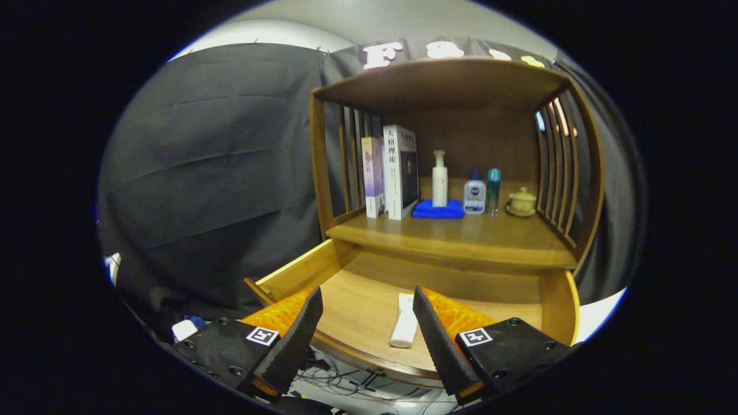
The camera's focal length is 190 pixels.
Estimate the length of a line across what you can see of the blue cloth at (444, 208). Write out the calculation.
Physical span ≈ 12.8 cm
Edge pixels: (414, 208), (463, 208)
Span in pixels = 463 - 414 = 49 px
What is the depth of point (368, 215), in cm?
51.5
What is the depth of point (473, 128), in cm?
47.6
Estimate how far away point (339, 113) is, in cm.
43.7
